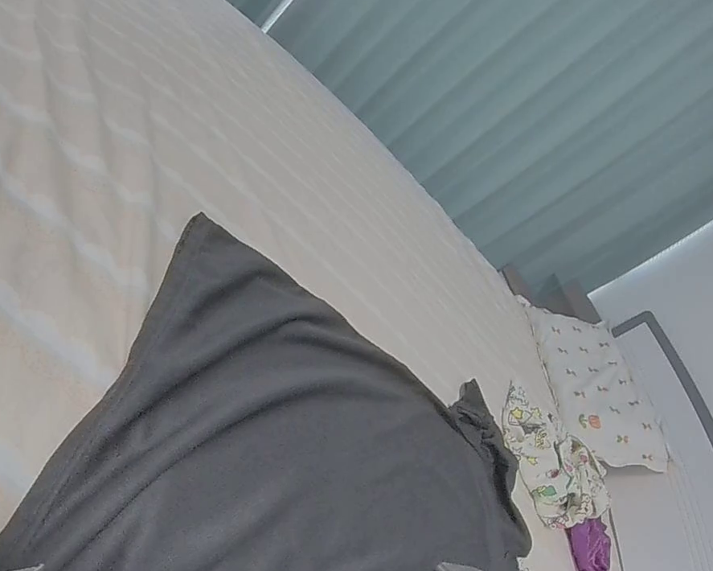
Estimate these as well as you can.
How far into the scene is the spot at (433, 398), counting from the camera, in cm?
roughly 52.6 cm

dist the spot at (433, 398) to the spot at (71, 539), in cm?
roughly 45.3 cm

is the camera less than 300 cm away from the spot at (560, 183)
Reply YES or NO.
YES

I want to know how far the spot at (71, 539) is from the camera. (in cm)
roughly 13.5 cm

